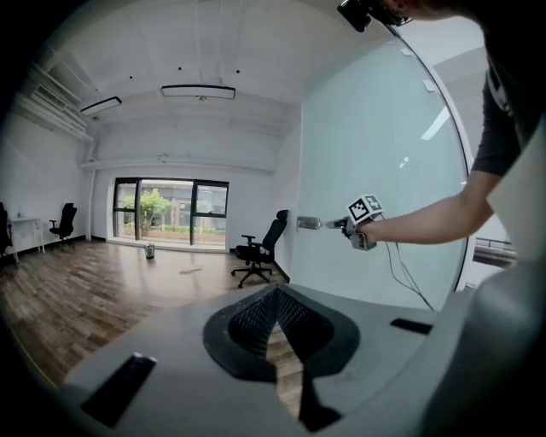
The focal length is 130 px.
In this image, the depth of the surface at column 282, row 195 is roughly 2.43 metres.
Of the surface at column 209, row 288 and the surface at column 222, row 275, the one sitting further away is the surface at column 222, row 275.
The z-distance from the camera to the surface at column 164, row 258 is 2.25 metres.
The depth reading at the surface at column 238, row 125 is 2.76 metres.
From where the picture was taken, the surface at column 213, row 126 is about 2.61 metres away.
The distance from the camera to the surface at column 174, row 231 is 3.00 metres.
